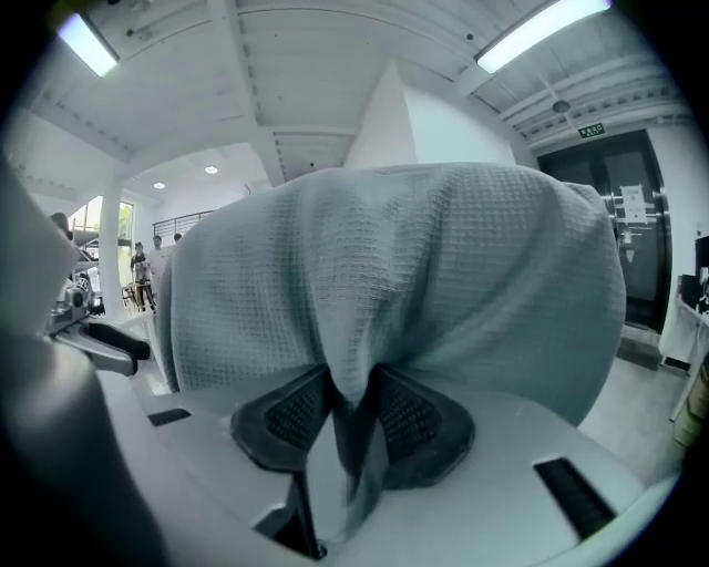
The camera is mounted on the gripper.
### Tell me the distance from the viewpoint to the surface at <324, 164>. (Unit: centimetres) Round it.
About 272 centimetres.

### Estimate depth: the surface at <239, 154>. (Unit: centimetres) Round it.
About 419 centimetres.

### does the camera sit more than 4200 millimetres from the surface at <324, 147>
No.

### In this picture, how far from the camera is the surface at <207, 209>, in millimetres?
About 5788 millimetres.

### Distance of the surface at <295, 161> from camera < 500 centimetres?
Yes.

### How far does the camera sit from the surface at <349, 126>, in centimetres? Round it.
About 163 centimetres.

